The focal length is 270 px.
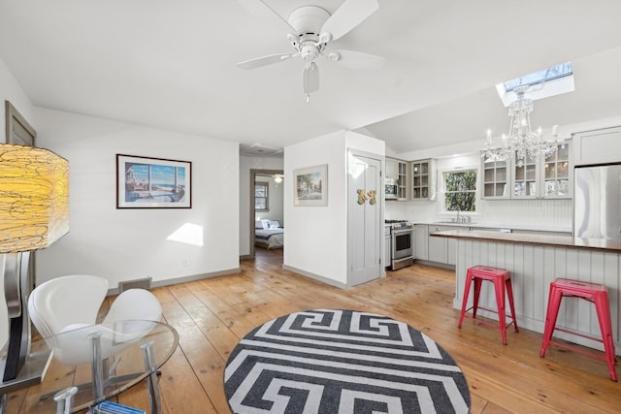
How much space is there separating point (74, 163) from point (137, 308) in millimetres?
2682

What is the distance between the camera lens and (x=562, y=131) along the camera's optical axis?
4.22 meters

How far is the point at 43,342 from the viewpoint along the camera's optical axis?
171 centimetres

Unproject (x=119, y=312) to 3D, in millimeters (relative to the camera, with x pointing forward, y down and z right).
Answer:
(1866, 742, -1338)

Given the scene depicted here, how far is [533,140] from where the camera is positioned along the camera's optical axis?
319cm

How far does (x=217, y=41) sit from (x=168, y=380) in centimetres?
247

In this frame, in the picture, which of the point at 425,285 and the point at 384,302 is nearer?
the point at 384,302

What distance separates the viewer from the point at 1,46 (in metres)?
1.97

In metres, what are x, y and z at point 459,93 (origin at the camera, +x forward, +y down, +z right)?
(2.72, -1.16, 1.52)

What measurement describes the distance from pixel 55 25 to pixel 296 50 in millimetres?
1598

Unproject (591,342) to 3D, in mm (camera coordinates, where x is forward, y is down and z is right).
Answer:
(2314, 1183, 2445)

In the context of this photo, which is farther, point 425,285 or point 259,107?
point 425,285

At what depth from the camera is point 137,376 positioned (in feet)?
3.84

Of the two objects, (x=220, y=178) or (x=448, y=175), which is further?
(x=448, y=175)

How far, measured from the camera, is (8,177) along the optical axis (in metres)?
1.21

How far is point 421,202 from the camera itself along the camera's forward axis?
6.14 m

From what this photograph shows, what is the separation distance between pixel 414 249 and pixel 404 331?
334 centimetres

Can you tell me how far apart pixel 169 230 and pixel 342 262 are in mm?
2719

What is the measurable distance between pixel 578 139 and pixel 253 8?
4445 mm

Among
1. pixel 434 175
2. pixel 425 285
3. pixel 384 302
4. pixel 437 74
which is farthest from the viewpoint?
pixel 434 175

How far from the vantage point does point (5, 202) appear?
46.9 inches

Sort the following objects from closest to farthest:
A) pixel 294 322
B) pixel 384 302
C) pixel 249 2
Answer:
pixel 249 2, pixel 294 322, pixel 384 302

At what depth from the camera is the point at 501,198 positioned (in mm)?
4781
